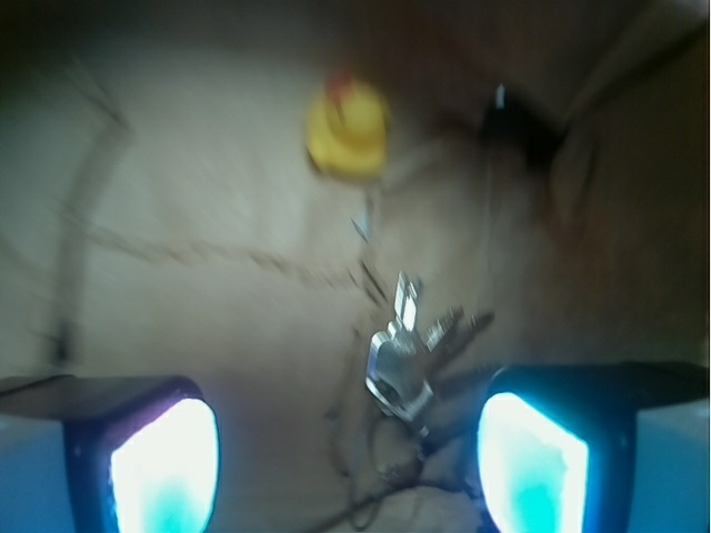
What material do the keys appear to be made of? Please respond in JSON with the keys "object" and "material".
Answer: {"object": "keys", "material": "metal"}
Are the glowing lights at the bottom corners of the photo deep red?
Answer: No, they are mostly cyan.
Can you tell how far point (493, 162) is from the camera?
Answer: Approximately 14.8cm.
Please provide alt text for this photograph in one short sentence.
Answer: A blurry view between two glowing gripper fingers shows keys and a small yellow object on a pale surface.
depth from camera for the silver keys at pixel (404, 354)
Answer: 14.6cm from the camera.
